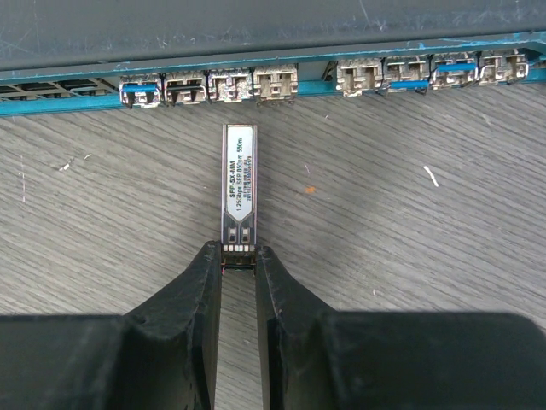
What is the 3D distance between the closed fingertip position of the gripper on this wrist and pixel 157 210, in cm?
3.8

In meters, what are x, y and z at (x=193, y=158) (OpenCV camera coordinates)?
(-0.033, -0.019, 0.148)

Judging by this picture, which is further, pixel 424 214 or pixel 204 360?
pixel 424 214

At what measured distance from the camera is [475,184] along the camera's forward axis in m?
0.150

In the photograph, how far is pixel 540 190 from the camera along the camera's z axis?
0.150 metres

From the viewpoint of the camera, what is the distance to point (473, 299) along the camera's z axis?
0.153 metres

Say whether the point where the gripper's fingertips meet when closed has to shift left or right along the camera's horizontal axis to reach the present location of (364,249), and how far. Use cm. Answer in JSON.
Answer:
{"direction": "right", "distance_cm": 5.1}

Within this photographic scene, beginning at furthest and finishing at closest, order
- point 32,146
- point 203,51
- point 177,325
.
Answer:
point 32,146, point 203,51, point 177,325

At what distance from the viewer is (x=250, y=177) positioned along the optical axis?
0.135m

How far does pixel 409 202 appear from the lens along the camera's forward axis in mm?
150

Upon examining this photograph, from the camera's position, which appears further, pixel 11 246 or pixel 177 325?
pixel 11 246

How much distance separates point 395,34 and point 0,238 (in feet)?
0.554

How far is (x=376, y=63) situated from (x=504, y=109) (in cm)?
6.7

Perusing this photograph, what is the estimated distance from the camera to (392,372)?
32 millimetres

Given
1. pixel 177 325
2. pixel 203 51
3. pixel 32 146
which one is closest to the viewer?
pixel 177 325

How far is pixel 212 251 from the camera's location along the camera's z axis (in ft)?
0.434

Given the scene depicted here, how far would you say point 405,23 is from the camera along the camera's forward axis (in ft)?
0.339

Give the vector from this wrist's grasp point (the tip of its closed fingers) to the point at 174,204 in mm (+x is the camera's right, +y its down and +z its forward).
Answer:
(-27, -20, 1)

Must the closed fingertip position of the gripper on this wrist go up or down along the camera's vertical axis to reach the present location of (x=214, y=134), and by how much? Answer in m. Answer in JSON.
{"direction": "up", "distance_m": 0.048}

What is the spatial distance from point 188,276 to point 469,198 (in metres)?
0.113

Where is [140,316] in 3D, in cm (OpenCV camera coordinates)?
(-2.8, 2.4, 7.6)

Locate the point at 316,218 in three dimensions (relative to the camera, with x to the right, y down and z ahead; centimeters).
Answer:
(1.7, 0.5, 15.0)

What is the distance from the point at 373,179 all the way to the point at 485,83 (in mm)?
48

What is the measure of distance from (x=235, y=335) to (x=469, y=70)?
126mm

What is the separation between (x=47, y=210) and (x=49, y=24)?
0.078 meters

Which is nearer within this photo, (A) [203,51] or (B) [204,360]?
(B) [204,360]

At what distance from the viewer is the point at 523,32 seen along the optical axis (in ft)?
0.344
